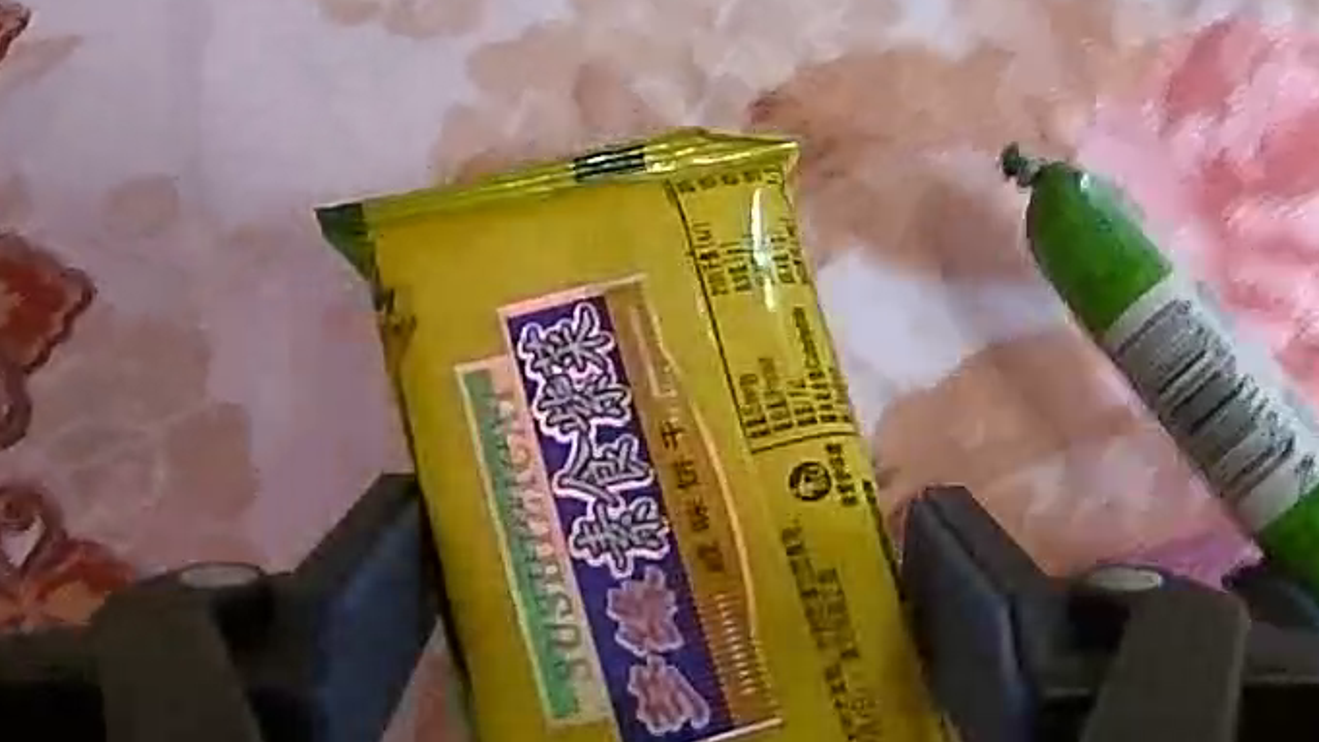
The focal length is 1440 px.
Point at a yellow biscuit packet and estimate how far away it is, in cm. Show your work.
Pixel: (700, 708)
Edge pixels: (449, 625), (876, 503)
Apparent span = sqrt((876 - 449)^2 + (625 - 503)^2) = 444 px
Physical span: about 4.4 cm
Distance from the camera = focal length * physical span / apparent span = 1440 * 4.4 / 444 = 14.3 cm
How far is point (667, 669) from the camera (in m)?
0.133
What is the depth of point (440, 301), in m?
0.145
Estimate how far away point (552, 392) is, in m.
0.142
